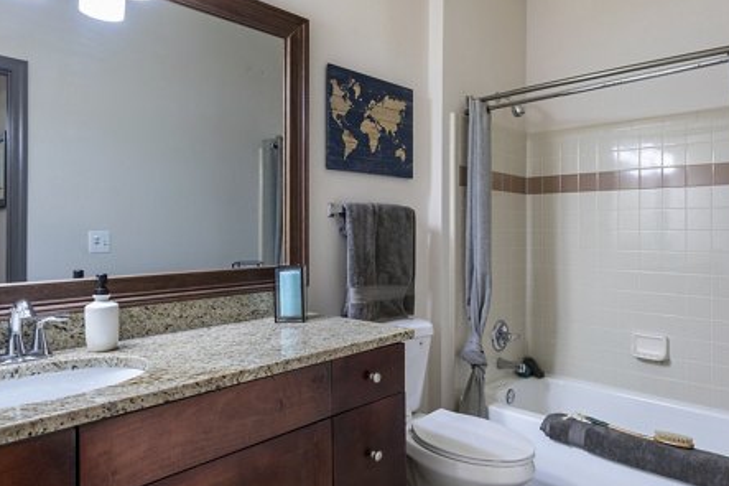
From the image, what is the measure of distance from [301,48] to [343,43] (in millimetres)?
246

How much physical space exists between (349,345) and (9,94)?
1.04m

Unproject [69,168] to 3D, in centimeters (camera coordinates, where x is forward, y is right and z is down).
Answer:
(133, -77, -20)

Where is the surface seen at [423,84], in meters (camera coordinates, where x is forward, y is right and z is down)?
(2.35, 0.28, -0.74)

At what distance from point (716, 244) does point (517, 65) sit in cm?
140

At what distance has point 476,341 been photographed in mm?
2361

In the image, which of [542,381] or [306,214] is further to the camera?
[542,381]

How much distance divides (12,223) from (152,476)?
749 millimetres

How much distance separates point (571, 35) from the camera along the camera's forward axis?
9.06 feet

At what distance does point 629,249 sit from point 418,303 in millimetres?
1169

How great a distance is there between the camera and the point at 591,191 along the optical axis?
106 inches

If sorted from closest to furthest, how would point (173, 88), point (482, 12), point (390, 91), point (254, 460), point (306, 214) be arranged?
point (254, 460), point (173, 88), point (306, 214), point (390, 91), point (482, 12)

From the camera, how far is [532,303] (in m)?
2.92

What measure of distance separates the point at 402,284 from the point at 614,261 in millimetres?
1299

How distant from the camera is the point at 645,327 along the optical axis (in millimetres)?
2516

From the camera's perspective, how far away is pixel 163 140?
4.99 ft

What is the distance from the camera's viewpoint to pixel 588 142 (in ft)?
8.85

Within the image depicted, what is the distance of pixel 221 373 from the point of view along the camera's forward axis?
3.38 ft

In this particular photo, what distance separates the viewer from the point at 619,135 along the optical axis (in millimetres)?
2585

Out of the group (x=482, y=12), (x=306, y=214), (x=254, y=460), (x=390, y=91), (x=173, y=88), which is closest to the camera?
(x=254, y=460)

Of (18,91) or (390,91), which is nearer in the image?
(18,91)

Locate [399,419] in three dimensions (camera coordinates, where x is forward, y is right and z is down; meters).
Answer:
(1.44, 0.10, 0.50)

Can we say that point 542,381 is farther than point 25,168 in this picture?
Yes
